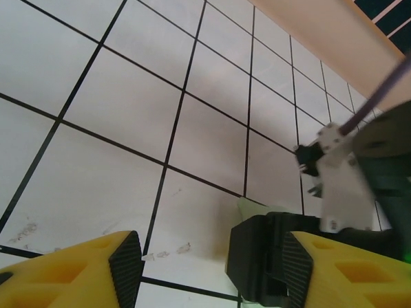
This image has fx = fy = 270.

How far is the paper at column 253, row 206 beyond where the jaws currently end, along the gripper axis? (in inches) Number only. 6.9
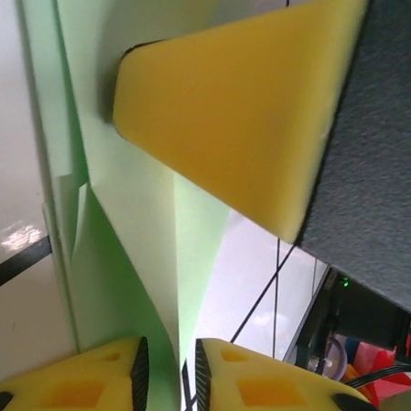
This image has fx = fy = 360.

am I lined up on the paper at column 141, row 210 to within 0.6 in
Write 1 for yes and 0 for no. 0
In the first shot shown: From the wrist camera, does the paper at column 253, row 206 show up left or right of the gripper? right
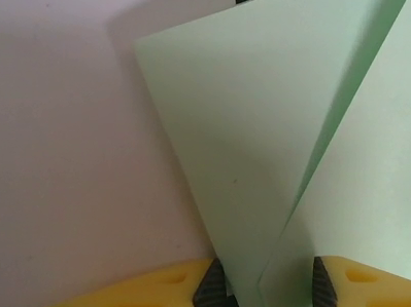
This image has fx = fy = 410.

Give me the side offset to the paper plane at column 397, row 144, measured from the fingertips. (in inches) right 1.4
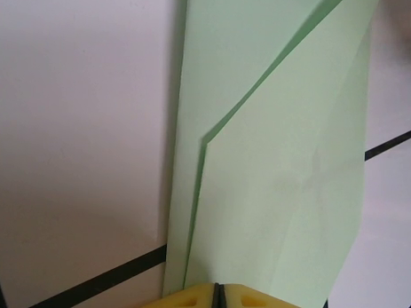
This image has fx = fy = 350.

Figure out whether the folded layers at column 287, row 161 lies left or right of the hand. right
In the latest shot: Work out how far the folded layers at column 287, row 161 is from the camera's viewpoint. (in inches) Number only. 4.4
